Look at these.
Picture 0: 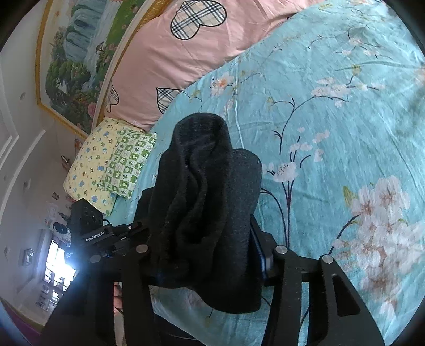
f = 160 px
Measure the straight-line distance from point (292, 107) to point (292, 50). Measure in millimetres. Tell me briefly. Around 182 mm, point to point.
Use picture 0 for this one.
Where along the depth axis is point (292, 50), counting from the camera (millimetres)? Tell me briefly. 223 mm from the camera.
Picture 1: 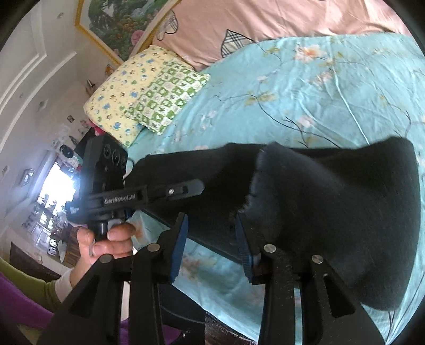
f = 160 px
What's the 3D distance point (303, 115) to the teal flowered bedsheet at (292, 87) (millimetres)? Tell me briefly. About 104 mm, straight-line.
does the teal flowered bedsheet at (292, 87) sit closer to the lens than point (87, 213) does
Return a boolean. False
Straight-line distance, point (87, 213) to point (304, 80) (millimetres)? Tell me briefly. The distance is about 438 mm.
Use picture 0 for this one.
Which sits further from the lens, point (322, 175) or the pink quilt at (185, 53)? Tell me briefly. Probably the pink quilt at (185, 53).
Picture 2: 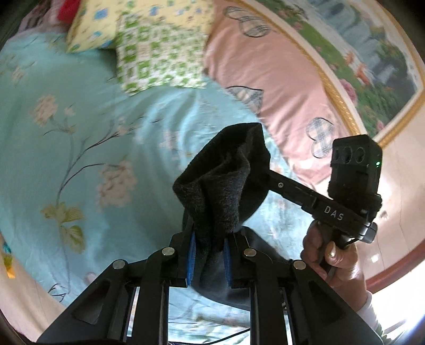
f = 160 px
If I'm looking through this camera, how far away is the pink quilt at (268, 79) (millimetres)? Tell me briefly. Depth: 522 mm.
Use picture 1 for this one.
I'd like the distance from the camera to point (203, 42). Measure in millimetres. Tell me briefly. Approximately 527 mm.
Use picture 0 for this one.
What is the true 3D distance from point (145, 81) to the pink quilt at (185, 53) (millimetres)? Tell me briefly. ~225 mm
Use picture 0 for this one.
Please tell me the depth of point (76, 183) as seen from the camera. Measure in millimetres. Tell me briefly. About 650 mm from the camera.
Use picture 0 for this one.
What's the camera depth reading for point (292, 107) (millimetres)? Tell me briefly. Roughly 174 mm.
